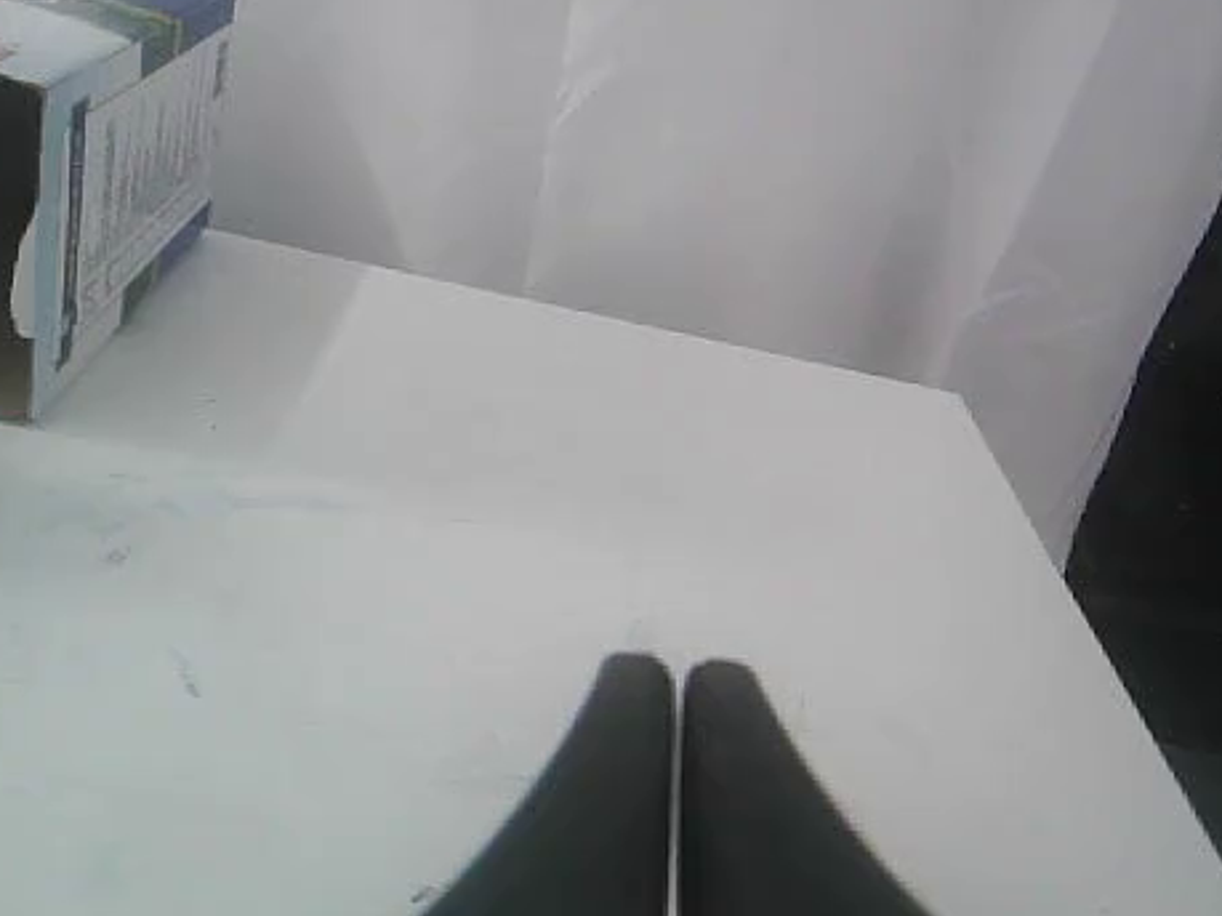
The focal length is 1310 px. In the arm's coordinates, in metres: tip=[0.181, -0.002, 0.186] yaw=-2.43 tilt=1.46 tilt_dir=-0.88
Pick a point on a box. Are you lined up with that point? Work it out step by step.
Box: at (6, 145)
Spot straight below the gripper: below the image
Offset right in the image ≈ -0.218 m
Offset up in the image ≈ 0.363 m
Image right, in the arm's axes = (cos(yaw), sin(yaw)) = (cos(-2.43), sin(-2.43)) = (-0.757, -0.653)
Image up, in the arm's axes = (-sin(yaw), cos(yaw)) = (0.653, -0.757)
Move = offset right × image right + offset up × image up = -0.218 × (-0.757, -0.653) + 0.363 × (0.653, -0.757) = (0.402, -0.132) m
Target = tip + move = (0.181, -0.002) + (0.402, -0.132) = (0.583, -0.134) m
Distance to move = √(0.402² + (-0.132)²) = 0.423 m
Lined up (within 0.02 m)? 0.423 ≥ 0.02, so no
